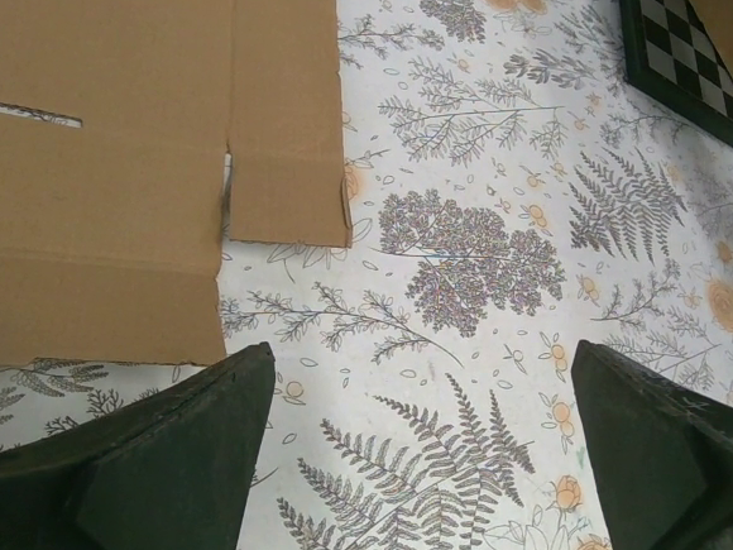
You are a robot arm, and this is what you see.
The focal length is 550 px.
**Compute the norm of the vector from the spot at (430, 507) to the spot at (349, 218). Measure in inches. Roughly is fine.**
Approx. 6 inches

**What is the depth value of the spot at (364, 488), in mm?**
Approx. 242 millimetres

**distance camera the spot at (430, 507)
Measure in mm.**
Approx. 250 millimetres

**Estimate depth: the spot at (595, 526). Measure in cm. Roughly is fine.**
Approx. 28 centimetres

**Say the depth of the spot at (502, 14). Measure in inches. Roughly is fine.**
Approx. 17 inches

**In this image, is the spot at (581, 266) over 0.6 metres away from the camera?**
No

